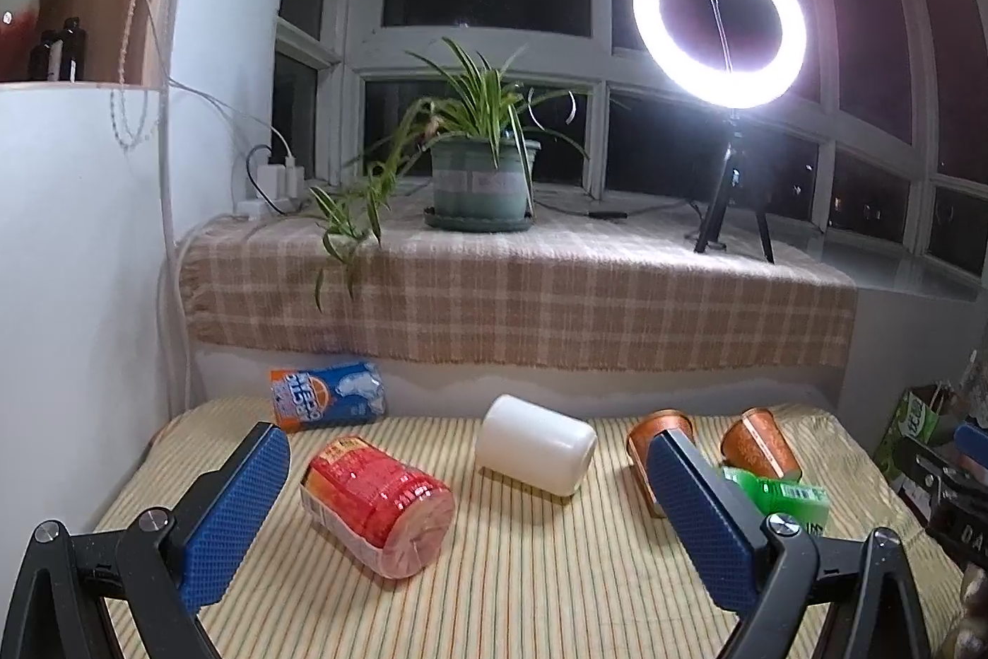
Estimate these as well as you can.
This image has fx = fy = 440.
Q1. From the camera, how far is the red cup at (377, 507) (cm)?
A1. About 25.8 cm.

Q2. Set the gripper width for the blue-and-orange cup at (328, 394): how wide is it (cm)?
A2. About 6.3 cm.

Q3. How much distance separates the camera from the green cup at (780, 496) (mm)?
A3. About 266 mm.

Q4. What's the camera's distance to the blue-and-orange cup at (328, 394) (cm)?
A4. About 43.5 cm.

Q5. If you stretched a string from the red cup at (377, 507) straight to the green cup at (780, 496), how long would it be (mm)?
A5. About 320 mm.

